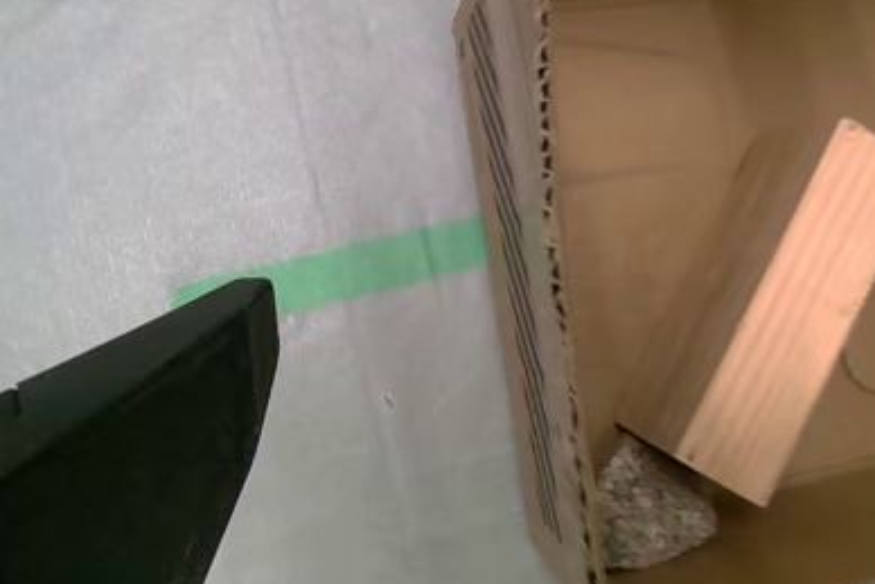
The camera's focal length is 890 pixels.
[request] Along its longest axis, how long is the wooden block? A rough figure will do.
[reply] It measures roughly 12 cm.
[request] What's the range from the camera to the wooden block? A rough figure will do.
[reply] Roughly 27 cm.
